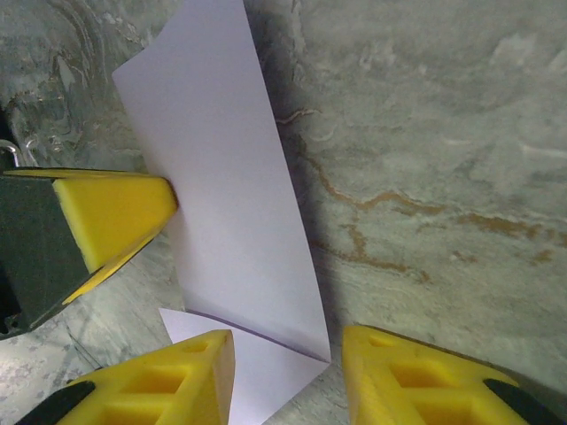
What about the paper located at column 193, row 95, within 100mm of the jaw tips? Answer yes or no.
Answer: yes
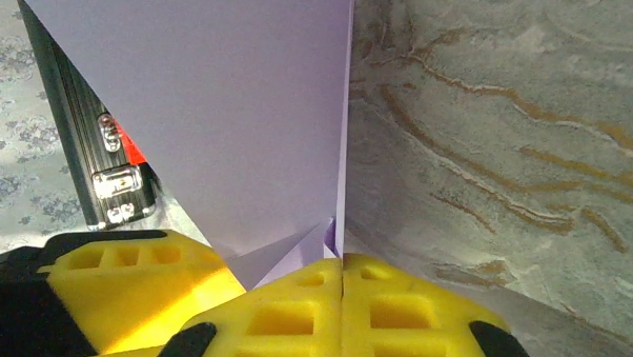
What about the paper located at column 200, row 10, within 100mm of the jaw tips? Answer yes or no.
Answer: yes
